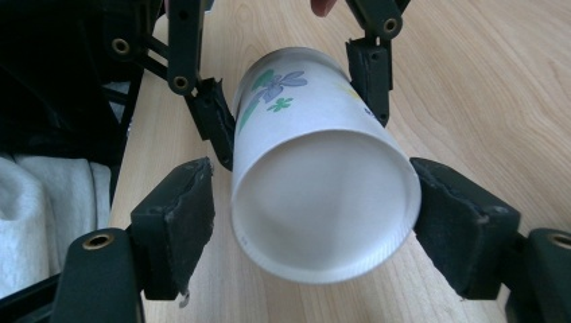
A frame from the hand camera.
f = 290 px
Query: Looking at this photo, what's the depth of point (288,158)?
Result: Roughly 6.7cm
Query: From where this photo was taken, how far away is point (132,267)?
Result: Roughly 5.8cm
Query: Hey, which is nearer the camera, point (164,237) or point (397,263)?
Result: Point (164,237)
Query: Which has the larger depth value, point (309,216) or point (459,116)?
Result: Point (459,116)
Query: What's the camera's distance to point (337,233)?
Result: Roughly 8.5cm
